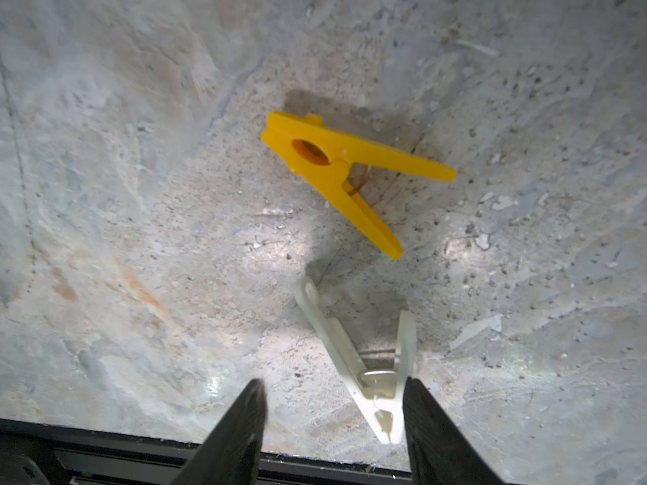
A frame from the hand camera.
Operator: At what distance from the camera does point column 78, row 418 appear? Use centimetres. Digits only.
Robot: 17.2
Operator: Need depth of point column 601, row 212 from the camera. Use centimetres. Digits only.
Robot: 8.3
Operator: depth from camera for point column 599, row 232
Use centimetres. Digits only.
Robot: 8.5
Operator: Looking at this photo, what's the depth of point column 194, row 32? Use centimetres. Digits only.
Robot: 8.4
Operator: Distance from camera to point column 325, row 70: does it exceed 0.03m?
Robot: Yes.
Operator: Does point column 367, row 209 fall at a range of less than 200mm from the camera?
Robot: Yes.
